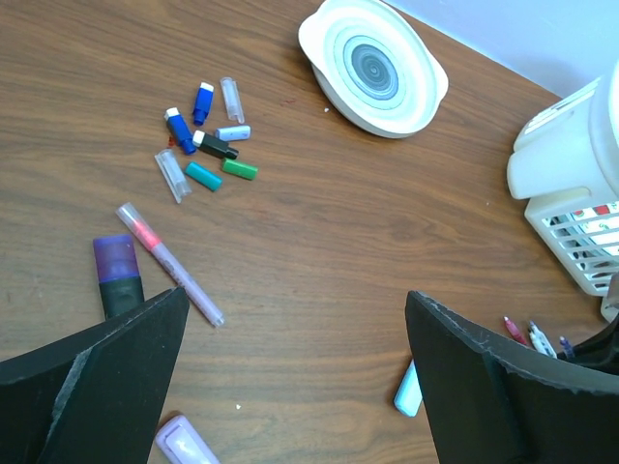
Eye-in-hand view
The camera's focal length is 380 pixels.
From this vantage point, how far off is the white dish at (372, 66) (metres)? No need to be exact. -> Measured from the camera, the white dish at (372, 66) is 0.46 m away.
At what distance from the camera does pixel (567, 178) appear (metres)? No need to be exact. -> Relative to the camera, pixel (567, 178) sits at a depth of 0.46 m.
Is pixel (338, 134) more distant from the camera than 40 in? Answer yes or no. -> No.
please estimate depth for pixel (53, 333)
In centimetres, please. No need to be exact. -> Looking through the camera, pixel (53, 333) is about 25 cm away.
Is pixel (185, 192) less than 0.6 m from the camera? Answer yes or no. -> Yes.
